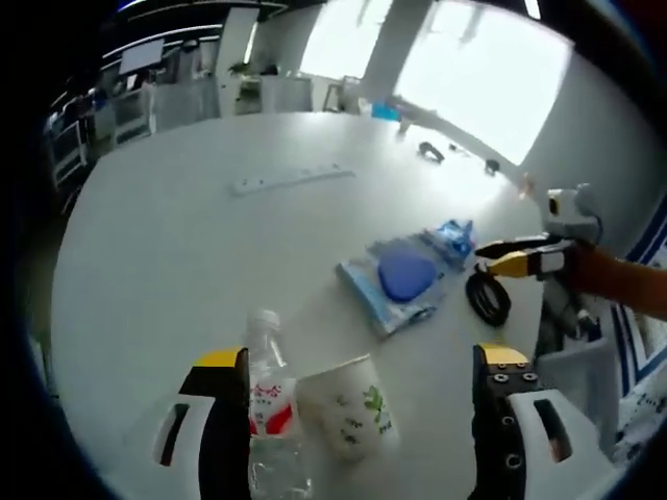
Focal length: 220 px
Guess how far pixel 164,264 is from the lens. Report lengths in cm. Somewhere near 21.8 cm.
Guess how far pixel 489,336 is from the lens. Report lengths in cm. Somewhere near 29.3 cm.
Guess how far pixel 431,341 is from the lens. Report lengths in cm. Somewhere near 26.5 cm.
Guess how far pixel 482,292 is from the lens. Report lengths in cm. Somewhere near 34.4 cm.
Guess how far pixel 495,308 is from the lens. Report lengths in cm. Somewhere near 32.6 cm.
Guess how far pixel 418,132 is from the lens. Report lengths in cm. Somewhere near 128.1 cm.
